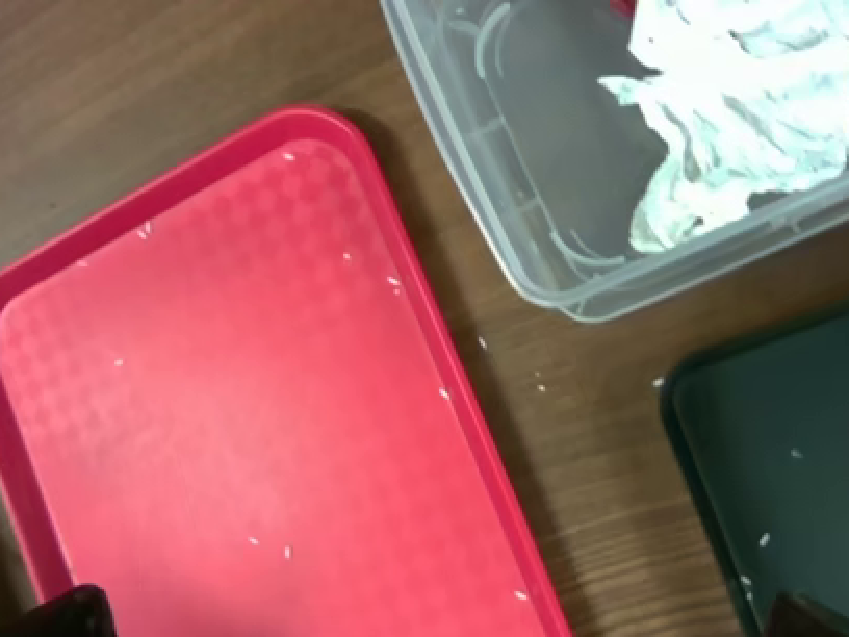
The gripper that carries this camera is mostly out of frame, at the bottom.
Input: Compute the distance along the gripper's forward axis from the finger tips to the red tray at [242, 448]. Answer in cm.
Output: I'd say 26.4cm.
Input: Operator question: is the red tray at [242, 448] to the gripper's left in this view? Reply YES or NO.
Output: YES.
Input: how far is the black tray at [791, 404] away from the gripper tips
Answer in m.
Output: 0.282m.
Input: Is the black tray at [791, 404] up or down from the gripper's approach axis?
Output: The gripper should go down.
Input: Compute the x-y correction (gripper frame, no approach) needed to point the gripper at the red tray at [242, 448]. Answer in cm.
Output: The gripper should go 11.4cm left and 13.0cm down.
